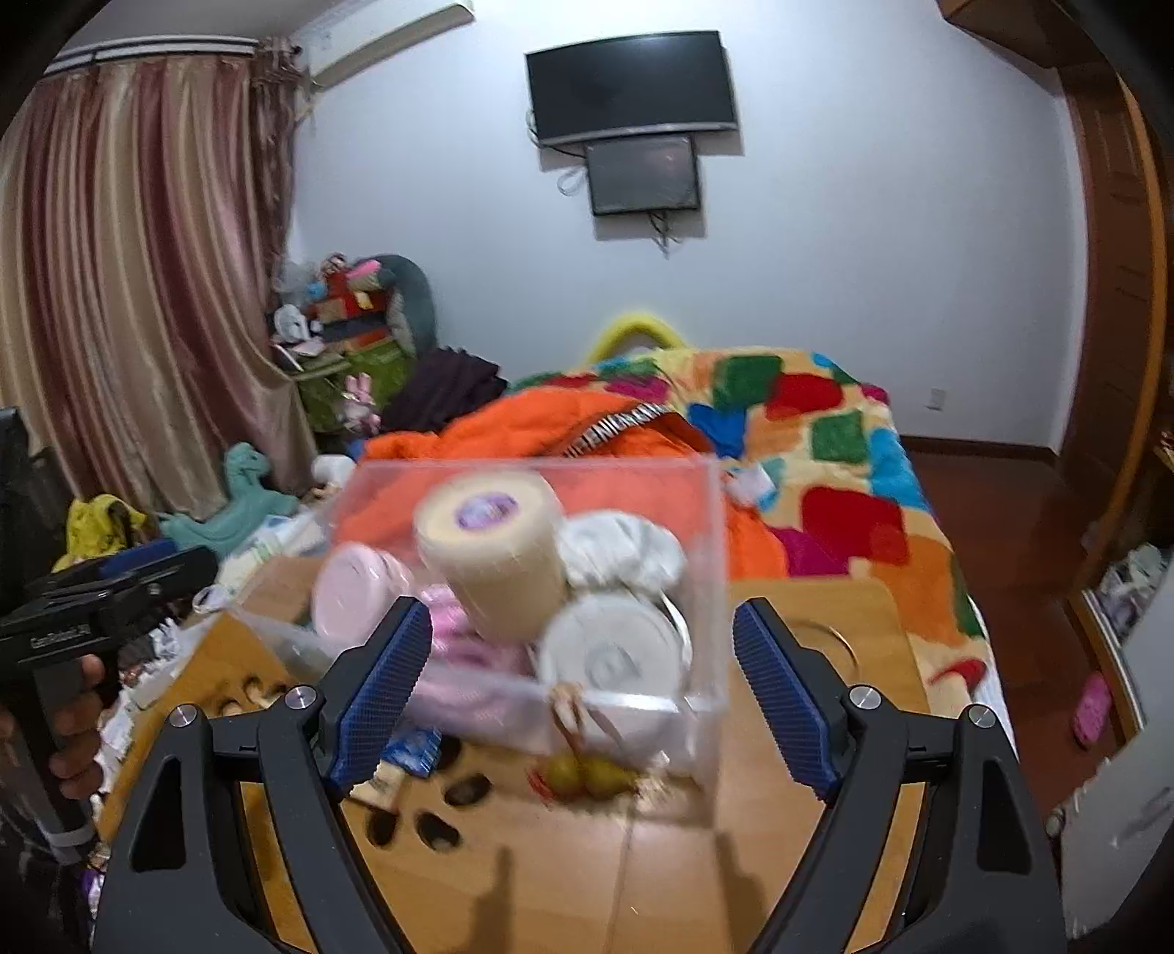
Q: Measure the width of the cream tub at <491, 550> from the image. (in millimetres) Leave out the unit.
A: 60
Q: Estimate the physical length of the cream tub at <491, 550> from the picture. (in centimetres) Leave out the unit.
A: 8.5
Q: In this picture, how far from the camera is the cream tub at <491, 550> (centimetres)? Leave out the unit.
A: 17.8
